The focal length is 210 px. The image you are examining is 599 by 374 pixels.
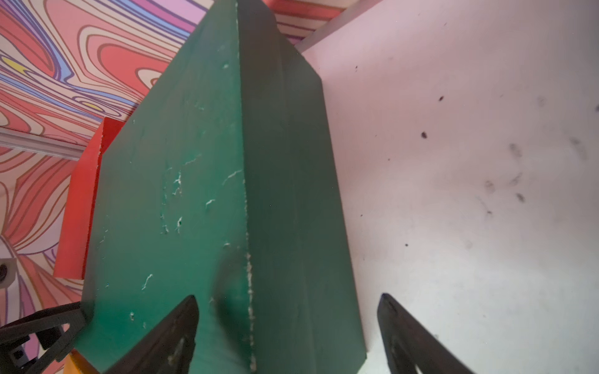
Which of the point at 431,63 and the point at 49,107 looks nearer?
the point at 431,63

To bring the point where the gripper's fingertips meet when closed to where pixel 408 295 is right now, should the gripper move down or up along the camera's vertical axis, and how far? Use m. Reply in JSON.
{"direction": "down", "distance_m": 0.023}

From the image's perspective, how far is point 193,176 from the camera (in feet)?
0.447

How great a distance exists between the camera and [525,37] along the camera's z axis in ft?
0.443

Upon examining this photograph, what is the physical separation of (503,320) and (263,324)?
0.459 ft

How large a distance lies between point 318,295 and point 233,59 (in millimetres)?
143

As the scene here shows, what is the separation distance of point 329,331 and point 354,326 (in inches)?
1.52

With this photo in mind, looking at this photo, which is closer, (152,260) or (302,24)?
(152,260)

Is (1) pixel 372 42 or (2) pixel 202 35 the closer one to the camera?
(2) pixel 202 35

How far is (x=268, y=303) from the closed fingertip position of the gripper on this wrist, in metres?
0.011

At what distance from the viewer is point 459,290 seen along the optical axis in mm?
135

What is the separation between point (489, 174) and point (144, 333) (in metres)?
0.256

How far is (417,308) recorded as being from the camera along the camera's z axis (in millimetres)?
147

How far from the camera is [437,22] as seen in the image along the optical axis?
16.9 cm

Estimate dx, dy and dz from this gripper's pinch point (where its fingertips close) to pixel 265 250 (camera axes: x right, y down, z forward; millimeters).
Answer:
(-12, -21, 8)

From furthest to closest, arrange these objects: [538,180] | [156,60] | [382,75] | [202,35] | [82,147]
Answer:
[82,147] > [156,60] > [382,75] > [202,35] > [538,180]

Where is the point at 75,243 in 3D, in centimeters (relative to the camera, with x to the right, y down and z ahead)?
(-36.6, 9.1, 35.9)

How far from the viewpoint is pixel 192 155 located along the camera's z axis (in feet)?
0.463

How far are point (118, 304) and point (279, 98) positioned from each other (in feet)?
0.723

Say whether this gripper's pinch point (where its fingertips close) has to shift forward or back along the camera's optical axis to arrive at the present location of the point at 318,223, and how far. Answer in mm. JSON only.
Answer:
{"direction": "forward", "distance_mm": 54}

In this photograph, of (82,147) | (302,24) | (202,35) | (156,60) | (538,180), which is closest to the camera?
(538,180)

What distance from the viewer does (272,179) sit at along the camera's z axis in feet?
0.392

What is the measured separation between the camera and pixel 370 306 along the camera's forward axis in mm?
166

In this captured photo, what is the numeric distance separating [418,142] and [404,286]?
102mm

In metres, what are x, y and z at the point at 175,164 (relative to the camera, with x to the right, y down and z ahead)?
(-0.085, -0.015, 0.157)

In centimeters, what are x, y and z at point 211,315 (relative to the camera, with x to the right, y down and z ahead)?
(-3.9, 6.0, 10.5)

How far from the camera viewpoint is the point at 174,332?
0.076 metres
